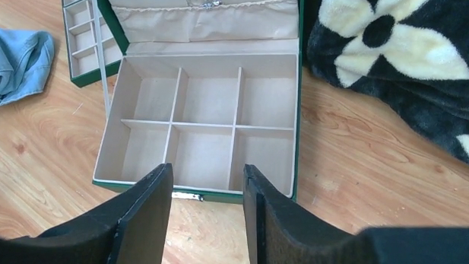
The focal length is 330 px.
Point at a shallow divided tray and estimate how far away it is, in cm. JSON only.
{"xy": [202, 116], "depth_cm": 43.0}
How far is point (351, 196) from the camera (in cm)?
36.6
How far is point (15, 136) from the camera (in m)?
0.50
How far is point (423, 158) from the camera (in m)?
0.36
